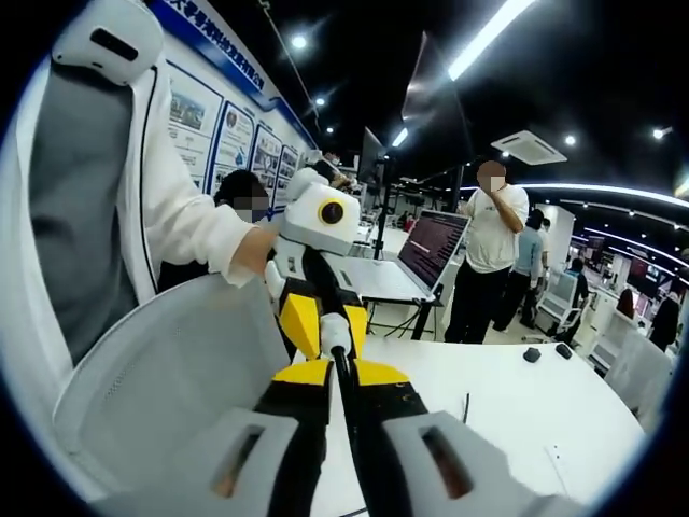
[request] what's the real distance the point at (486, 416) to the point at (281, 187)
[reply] Approx. 371.1 centimeters.
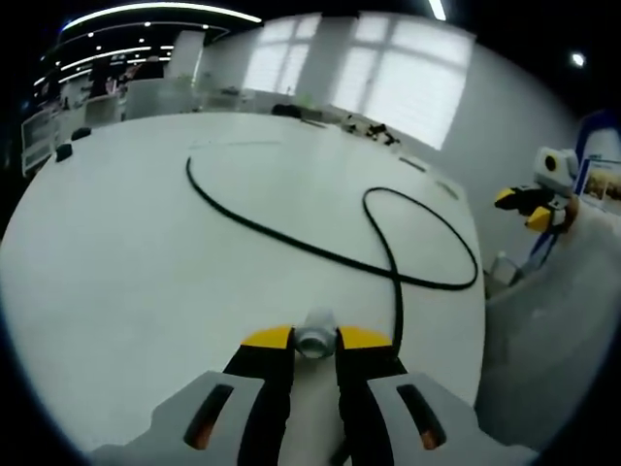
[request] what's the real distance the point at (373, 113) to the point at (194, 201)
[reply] Approx. 260.5 centimeters.
